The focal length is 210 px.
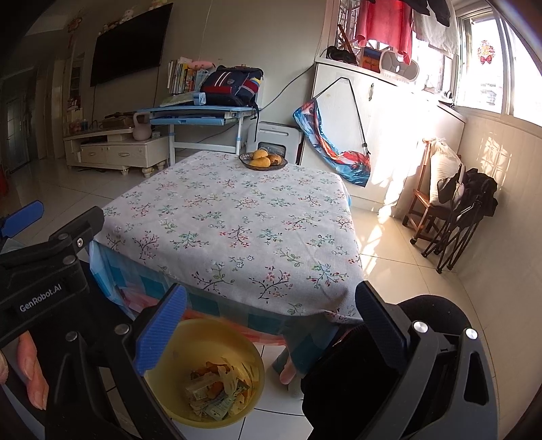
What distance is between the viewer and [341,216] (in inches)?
16.11

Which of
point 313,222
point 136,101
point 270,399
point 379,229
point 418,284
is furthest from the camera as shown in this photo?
point 136,101

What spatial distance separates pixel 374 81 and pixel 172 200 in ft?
4.404

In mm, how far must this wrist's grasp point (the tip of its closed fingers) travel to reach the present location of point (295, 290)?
139

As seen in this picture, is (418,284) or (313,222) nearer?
(313,222)

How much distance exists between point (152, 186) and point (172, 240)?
0.735 ft

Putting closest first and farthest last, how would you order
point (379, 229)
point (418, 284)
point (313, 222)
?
point (313, 222) < point (418, 284) < point (379, 229)

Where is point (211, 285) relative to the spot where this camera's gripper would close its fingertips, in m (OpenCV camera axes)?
(-0.082, 0.044, 0.142)

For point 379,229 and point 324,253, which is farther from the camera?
point 379,229

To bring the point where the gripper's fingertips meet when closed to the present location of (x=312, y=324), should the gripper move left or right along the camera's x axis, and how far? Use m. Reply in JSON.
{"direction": "right", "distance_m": 0.059}

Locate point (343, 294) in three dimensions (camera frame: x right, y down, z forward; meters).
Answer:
(0.093, 0.087, 0.247)

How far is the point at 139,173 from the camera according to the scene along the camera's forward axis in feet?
5.020

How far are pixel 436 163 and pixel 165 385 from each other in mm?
1662

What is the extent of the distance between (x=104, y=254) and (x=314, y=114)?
1268mm

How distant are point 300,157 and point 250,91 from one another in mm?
562

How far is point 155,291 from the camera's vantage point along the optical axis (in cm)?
34.8

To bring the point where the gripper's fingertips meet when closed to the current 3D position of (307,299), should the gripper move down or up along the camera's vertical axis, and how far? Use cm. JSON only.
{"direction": "down", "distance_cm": 5.7}

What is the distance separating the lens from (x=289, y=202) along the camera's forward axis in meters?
0.439

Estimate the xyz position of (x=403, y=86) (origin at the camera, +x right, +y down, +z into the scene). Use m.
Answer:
(0.868, -0.919, 0.917)

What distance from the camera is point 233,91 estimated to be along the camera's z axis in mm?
990

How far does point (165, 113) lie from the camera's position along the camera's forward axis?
113.3cm

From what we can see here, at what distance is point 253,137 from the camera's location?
132.4 cm

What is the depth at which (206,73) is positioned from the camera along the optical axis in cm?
124.1

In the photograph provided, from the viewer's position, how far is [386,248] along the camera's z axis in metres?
1.109

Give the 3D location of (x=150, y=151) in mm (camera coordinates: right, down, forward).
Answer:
(-953, -598, 1369)

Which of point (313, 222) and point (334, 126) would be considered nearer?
point (313, 222)

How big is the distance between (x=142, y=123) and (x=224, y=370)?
5.740 ft
